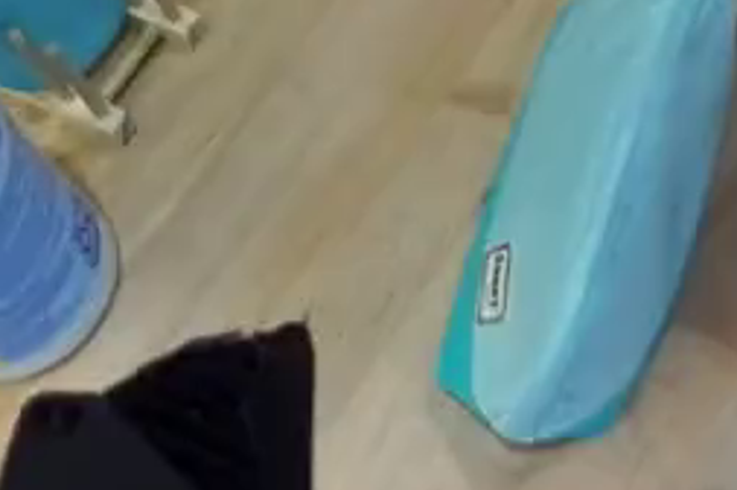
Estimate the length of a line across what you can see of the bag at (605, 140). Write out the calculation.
Physical size ≈ 9.0 cm
Edges: (522, 94), (706, 196)
Size in pixels = √((706 − 522)² + (196 − 94)²) = 210 px
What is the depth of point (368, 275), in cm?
50.0
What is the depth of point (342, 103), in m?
0.54
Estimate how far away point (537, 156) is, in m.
0.43
